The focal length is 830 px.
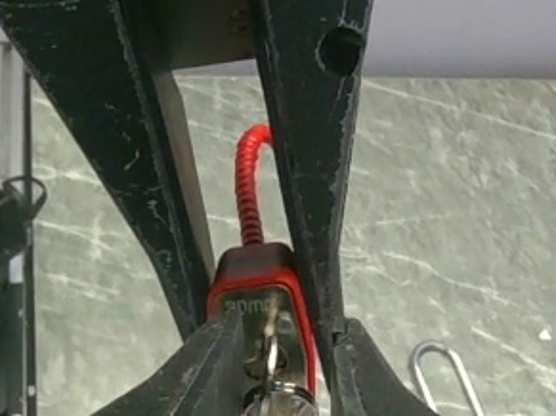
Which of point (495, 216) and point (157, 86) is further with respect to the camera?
point (495, 216)

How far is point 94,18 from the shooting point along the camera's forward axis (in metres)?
0.129

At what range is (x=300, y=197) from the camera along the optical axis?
0.154m

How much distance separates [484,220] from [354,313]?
0.594 feet

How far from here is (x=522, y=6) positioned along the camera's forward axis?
35.49 inches

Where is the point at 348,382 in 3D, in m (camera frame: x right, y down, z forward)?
(0.009, 0.023, 0.106)

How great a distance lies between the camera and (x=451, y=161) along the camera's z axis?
843 millimetres

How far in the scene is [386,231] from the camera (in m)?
0.773

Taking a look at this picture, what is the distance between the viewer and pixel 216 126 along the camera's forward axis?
816 mm

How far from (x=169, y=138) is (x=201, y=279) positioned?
0.105 feet

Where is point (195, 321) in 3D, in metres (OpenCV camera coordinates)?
(-0.016, 0.023, 0.167)

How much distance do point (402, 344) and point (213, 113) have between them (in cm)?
29.6

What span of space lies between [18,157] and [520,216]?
0.479 meters

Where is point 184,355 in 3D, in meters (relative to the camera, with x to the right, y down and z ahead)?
(-0.013, 0.022, 0.121)

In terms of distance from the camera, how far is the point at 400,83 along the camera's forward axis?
0.905m

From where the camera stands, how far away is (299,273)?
0.165m

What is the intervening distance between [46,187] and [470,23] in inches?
19.12

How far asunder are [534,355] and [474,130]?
0.269 m

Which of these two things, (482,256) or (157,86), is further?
(482,256)

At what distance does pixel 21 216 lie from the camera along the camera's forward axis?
55.6 centimetres
